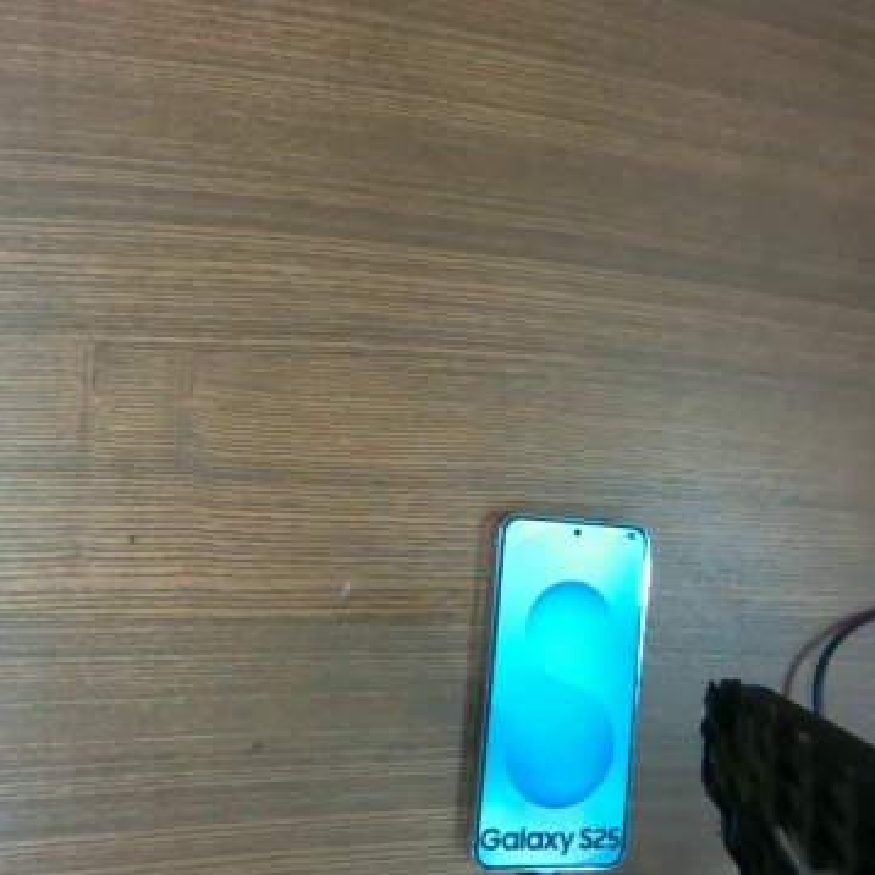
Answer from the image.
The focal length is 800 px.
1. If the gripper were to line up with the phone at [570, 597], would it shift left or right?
right
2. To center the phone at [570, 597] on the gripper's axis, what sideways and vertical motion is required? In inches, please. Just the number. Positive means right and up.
3.7, -5.3
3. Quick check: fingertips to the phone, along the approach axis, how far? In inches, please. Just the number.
7.9
